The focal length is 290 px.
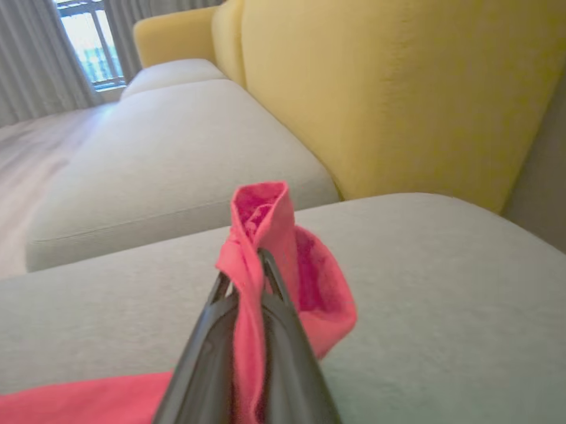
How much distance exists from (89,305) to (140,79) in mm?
1855

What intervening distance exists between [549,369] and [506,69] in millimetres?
398

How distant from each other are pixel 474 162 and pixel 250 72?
98.5 cm

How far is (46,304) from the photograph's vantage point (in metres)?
0.24

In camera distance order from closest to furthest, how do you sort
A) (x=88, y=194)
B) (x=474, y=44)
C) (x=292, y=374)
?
(x=292, y=374) < (x=474, y=44) < (x=88, y=194)

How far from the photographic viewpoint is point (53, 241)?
41.0 cm

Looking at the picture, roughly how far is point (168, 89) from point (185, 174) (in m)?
0.85

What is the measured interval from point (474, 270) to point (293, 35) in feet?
2.03

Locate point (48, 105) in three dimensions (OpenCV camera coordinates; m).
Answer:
(-2.445, -1.137, 2.805)

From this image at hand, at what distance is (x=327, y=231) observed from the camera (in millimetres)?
323

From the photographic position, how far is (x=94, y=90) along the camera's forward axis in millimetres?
2918

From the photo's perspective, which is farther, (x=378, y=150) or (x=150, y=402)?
(x=378, y=150)

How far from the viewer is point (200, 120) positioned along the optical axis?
73.9 cm

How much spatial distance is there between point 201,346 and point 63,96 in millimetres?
3771

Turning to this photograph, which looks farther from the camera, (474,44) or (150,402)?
(474,44)

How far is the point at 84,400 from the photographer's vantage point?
0.15 m

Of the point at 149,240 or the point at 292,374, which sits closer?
the point at 292,374

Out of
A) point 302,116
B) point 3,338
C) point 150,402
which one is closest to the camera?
point 150,402

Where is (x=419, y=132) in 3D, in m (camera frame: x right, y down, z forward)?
(0.194, -0.113, 0.453)

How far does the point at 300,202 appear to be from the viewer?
1.629 ft

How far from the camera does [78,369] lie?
0.18 meters

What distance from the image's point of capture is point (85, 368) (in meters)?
0.18

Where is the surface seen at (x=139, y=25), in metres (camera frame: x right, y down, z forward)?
(-1.086, -1.420, 2.163)
